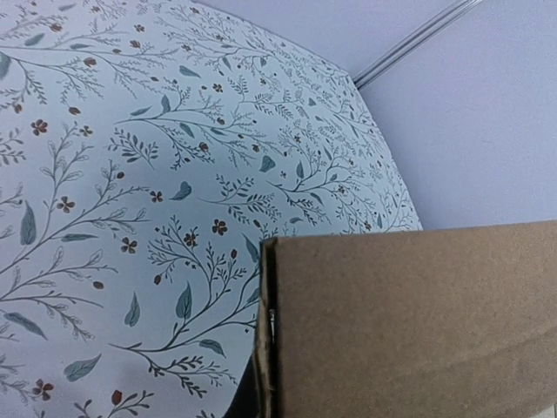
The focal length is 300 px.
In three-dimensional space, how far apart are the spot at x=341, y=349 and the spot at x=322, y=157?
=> Estimated: 440 millimeters.
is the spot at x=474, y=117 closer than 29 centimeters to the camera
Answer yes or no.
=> no
